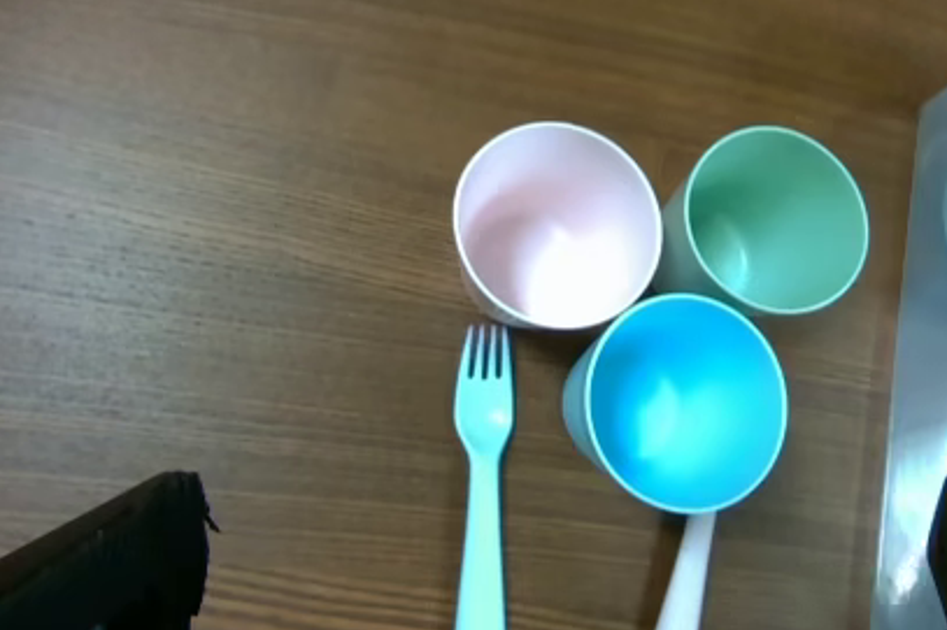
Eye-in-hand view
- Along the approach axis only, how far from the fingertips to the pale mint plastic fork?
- about 7.6 in
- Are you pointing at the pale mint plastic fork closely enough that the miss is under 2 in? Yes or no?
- no
